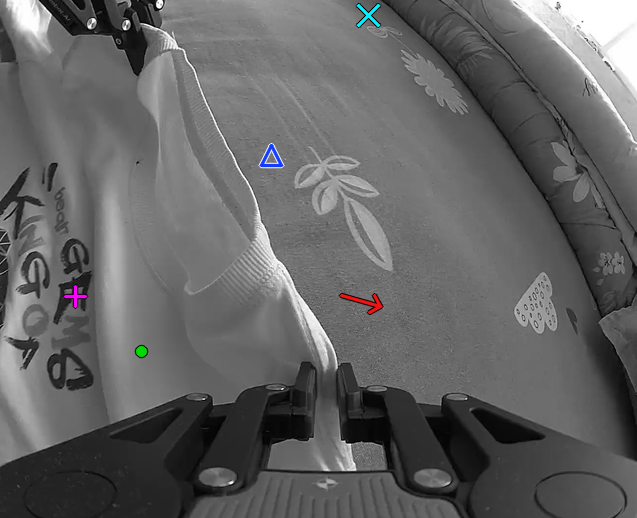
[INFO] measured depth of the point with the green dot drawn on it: 15cm
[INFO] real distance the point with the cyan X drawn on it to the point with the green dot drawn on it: 68cm
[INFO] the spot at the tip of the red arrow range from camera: 27cm
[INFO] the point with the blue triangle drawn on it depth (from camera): 29cm
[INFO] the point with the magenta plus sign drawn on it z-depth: 17cm
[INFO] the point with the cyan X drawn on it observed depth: 58cm
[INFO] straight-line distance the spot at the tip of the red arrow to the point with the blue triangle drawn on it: 15cm
